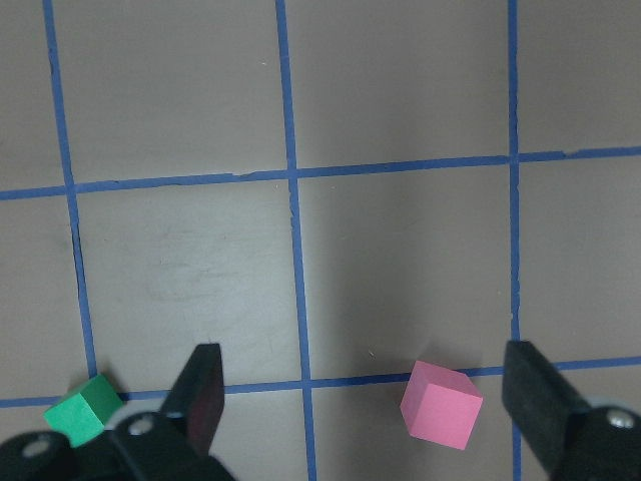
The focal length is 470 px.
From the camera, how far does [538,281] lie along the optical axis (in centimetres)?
51.8

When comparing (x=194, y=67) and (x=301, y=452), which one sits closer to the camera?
(x=194, y=67)

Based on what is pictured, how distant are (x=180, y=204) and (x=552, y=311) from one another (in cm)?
42.5

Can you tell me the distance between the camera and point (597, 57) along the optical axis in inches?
19.25

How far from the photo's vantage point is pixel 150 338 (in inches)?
20.43

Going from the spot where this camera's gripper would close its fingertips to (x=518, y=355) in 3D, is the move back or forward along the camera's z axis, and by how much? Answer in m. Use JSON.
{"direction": "back", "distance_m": 0.026}

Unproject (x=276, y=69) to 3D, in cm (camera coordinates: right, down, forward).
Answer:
(-5.4, -17.5, 48.5)

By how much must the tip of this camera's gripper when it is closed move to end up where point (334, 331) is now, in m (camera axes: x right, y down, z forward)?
(-0.006, 0.064, 0.362)

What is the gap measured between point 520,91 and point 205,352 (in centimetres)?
46.7

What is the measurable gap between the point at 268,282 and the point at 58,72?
0.31 meters

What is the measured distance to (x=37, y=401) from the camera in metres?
0.53

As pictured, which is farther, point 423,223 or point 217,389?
point 423,223

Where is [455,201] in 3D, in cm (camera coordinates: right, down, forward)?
(13.6, -4.0, 50.5)

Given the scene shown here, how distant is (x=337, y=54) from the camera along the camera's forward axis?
484 mm

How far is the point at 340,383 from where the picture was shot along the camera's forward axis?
528mm

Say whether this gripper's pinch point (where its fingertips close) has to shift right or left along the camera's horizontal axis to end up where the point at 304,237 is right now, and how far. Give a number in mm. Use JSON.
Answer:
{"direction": "left", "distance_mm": 37}

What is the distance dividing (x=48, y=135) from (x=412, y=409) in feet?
1.57

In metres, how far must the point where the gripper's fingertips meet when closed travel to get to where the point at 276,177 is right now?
0.36

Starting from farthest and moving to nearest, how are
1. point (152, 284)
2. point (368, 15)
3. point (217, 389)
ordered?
point (152, 284), point (368, 15), point (217, 389)

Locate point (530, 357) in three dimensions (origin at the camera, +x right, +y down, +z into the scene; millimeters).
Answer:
(56, 33, 130)

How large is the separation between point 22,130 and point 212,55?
215mm

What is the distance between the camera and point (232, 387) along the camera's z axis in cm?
52.7

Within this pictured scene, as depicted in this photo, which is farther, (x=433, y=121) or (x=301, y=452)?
(x=301, y=452)

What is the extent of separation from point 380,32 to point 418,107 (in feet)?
0.28

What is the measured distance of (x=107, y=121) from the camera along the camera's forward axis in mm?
489

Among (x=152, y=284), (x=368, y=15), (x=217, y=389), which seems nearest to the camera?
(x=217, y=389)

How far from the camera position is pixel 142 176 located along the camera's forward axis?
0.50m
